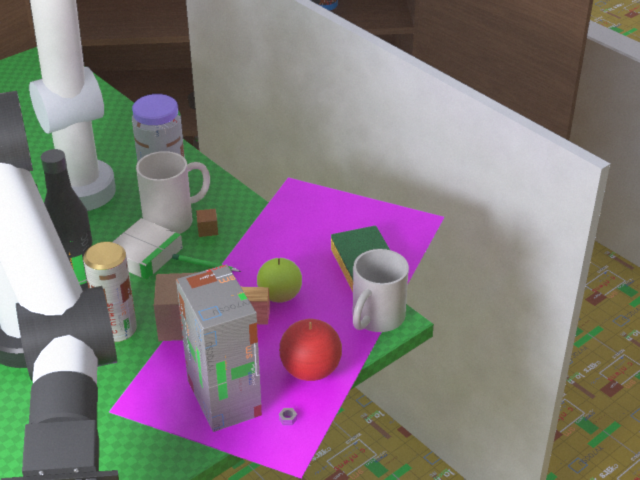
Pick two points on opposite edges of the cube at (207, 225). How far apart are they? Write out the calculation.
Real span ≈ 3.7 cm
Edges: (206, 210), (208, 235)
Span in pixels = sqrt((208 - 206)^2 + (235 - 210)^2) = 25 px
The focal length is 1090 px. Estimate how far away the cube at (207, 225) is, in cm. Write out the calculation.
Distance from the camera = focal length * real span / span in pixels = 1090 * 3.7 / 25 = 161.3 cm
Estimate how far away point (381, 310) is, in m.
1.417
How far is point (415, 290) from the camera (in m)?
2.034
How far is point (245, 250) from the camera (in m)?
1.573
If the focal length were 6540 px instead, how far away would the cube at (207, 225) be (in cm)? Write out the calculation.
Distance from the camera = focal length * real span / span in pixels = 6540 * 3.7 / 25 = 967.9 cm
